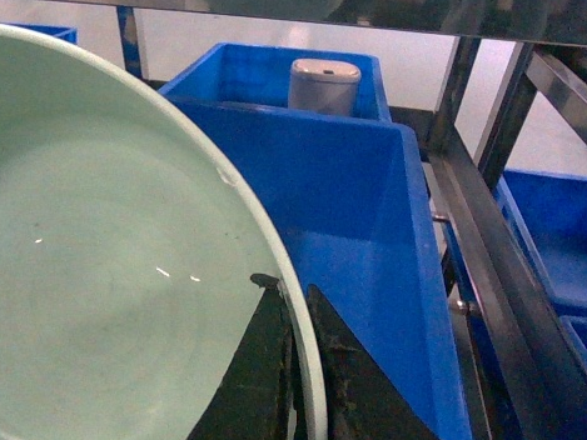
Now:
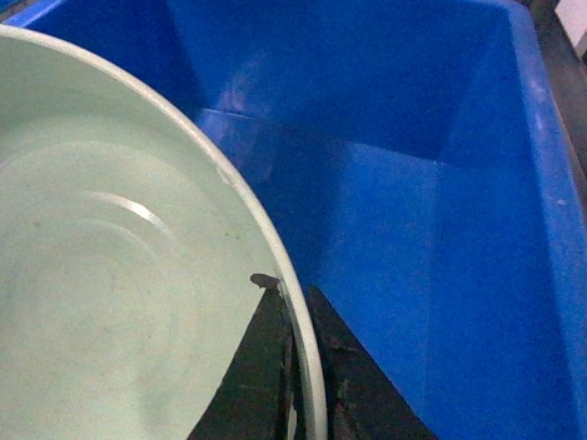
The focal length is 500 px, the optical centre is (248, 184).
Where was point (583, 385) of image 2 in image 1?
[433, 335]
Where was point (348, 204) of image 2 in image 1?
[307, 277]
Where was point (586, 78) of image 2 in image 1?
[478, 174]
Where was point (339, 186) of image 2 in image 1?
[299, 264]
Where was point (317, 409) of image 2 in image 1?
on the gripper
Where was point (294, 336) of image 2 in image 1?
on the gripper
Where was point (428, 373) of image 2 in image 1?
hidden
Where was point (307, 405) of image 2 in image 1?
on the gripper
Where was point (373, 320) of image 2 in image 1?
hidden
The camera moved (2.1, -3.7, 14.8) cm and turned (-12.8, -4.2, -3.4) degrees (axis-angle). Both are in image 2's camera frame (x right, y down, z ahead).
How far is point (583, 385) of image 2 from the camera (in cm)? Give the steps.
Match in image 1: (433, 335)
Lens distortion: small
Corrected for the turn = (433, 335) rotated by (12.8, 4.2, 3.4) degrees = (461, 233)
Parallax in y = 233 - 385 = -152 px
Pixels from centre = 233 - 184 = 49 px
Depth = (focal length * move down - pixels from centre * move ahead) / parallax = (500 * (-3.7) - 49 * 14.8) / (-152) = (-1850 - 725.2) / (-152) = -2575.2 / (-152) = 16.9 cm
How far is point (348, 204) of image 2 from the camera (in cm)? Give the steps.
Match in image 1: (307, 277)
Lens distortion: small
Corrected for the turn = (307, 277) rotated by (12.8, 4.2, 3.4) degrees = (341, 169)
Parallax in y = 169 - 204 = -35 px
Pixels from centre = 169 - 184 = -15 px
Depth = (focal length * move down - pixels from centre * move ahead) / parallax = (500 * (-3.7) - (-15) * 14.8) / (-35) = (-1850 - (-222)) / (-35) = -1628 / (-35) = 46.5 cm
